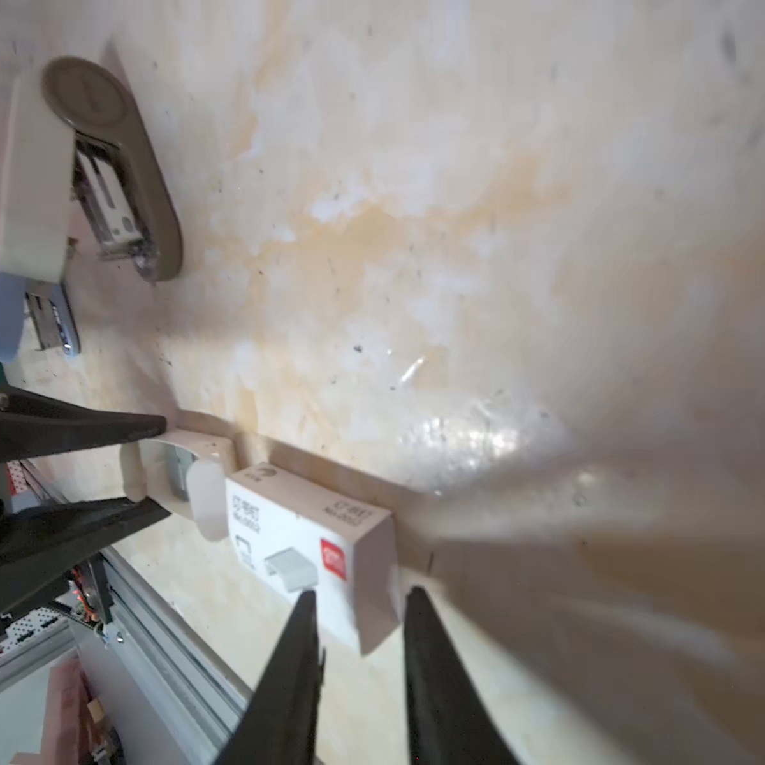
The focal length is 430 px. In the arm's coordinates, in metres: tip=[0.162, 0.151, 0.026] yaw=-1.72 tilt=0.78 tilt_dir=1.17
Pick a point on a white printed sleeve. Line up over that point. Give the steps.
White printed sleeve: pixel (305, 542)
Going straight down, the gripper lands at: (404, 570)
Offset right in the image ≈ -0.019 m
Offset up in the image ≈ 0.006 m
Image right, in the arm's axes = (cos(yaw), sin(yaw)) = (cos(-1.72), sin(-1.72)) = (-0.149, -0.989)
Image up, in the arm's axes = (-sin(yaw), cos(yaw)) = (0.989, -0.149)
Move = offset right × image right + offset up × image up = -0.019 × (-0.149, -0.989) + 0.006 × (0.989, -0.149) = (0.009, 0.018) m
New position = tip + move = (0.162, 0.151) + (0.009, 0.018) = (0.171, 0.169) m
Length of the move = √(0.009² + 0.018²) = 0.02012 m
Lined up already (within 0.02 m)? 0.02012 ≥ 0.02, so no
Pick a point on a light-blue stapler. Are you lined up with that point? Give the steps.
Light-blue stapler: pixel (4, 317)
Going straight down, the gripper lands at: (404, 570)
Offset right in the image ≈ -0.255 m
Offset up in the image ≈ 0.034 m
Image right, in the arm's axes = (cos(yaw), sin(yaw)) = (cos(-1.72), sin(-1.72)) = (-0.149, -0.989)
Image up, in the arm's axes = (-sin(yaw), cos(yaw)) = (0.989, -0.149)
Move = offset right × image right + offset up × image up = -0.255 × (-0.149, -0.989) + 0.034 × (0.989, -0.149) = (0.072, 0.247) m
New position = tip + move = (0.162, 0.151) + (0.072, 0.247) = (0.234, 0.398) m
Length of the move = √(0.072² + 0.247²) = 0.257 m
Lined up (within 0.02 m)? 0.257 ≥ 0.02, so no
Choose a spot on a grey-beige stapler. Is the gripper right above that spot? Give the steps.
Grey-beige stapler: pixel (80, 173)
Going straight down, the gripper lands at: (404, 570)
Offset right in the image ≈ -0.117 m
Offset up in the image ≈ 0.094 m
Image right, in the arm's axes = (cos(yaw), sin(yaw)) = (cos(-1.72), sin(-1.72)) = (-0.149, -0.989)
Image up, in the arm's axes = (-sin(yaw), cos(yaw)) = (0.989, -0.149)
Move = offset right × image right + offset up × image up = -0.117 × (-0.149, -0.989) + 0.094 × (0.989, -0.149) = (0.110, 0.102) m
New position = tip + move = (0.162, 0.151) + (0.110, 0.102) = (0.272, 0.253) m
Length of the move = √(0.110² + 0.102²) = 0.150 m
Lined up (within 0.02 m)? 0.150 ≥ 0.02, so no
